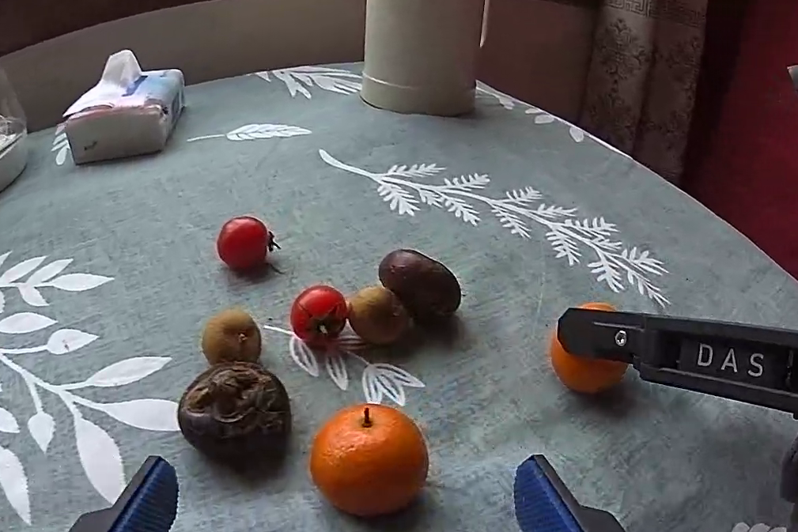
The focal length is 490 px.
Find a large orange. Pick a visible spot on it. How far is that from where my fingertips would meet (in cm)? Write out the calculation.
Where the fingertips would meet: pixel (343, 460), depth ≈ 13.1 cm
Large orange: pixel (371, 458), depth ≈ 14.9 cm
Ahead = object depth - fingertip depth = 14.9 - 13.1 = 1.8 cm
Right of the fingertips ≈ 0.9 cm
Down from the fingertips ≈ 0.4 cm
Straight-line distance = √(ahead² + right² + down²) = √(1.8² + 0.9² + 0.4²) = 2.1 cm
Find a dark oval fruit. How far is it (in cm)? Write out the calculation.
Pixel: (415, 277)
Opposite edges: (392, 252), (451, 315)
Size in the image = √((451 - 392)² + (315 - 252)²) = 86 px
Real size ≈ 3.9 cm
Distance = focal length × real size / size in the image = 490 × 3.9 / 86 = 22.2 cm
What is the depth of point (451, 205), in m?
0.311
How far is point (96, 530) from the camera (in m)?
0.079
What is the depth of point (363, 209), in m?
0.306
